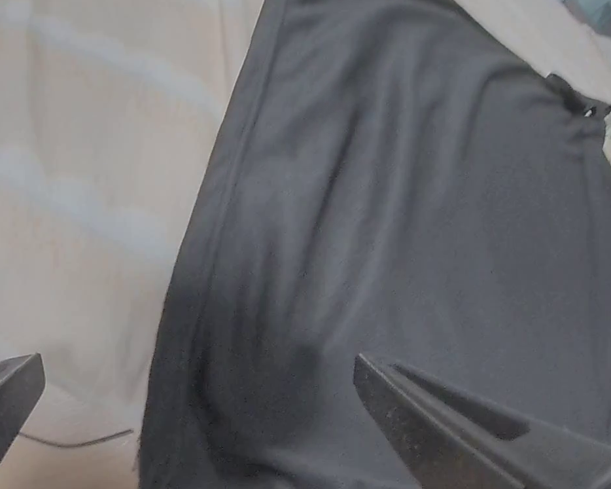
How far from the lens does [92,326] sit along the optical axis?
0.354ft

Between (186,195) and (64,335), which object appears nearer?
(64,335)

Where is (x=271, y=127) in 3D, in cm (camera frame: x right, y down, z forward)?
(-1.5, -5.7, 16.0)

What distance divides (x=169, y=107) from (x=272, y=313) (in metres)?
0.104

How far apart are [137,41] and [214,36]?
0.045 m

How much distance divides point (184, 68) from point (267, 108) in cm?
4.7

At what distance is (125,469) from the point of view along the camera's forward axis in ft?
1.389

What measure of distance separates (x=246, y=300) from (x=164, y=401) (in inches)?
2.05

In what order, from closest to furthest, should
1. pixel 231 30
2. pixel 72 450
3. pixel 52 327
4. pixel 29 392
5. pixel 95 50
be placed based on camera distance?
1. pixel 29 392
2. pixel 52 327
3. pixel 95 50
4. pixel 231 30
5. pixel 72 450

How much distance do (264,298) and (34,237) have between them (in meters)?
0.096

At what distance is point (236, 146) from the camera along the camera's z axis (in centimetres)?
14.9

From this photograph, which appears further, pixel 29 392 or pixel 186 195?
pixel 186 195

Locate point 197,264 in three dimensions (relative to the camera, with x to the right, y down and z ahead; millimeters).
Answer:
(-42, 9, 131)

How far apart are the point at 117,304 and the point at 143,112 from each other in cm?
8.5

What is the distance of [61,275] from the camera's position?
0.104m

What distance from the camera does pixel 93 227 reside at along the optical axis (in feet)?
0.368

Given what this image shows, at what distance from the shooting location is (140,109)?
132mm

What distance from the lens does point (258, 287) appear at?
0.144 m

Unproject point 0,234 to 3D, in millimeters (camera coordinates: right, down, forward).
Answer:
(-112, 0, 93)

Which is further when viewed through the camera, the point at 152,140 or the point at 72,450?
the point at 72,450

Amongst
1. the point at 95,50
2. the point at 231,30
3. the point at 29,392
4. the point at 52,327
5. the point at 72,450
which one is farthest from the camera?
the point at 72,450

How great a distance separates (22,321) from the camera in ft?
0.319

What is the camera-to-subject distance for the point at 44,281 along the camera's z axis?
10.0 centimetres
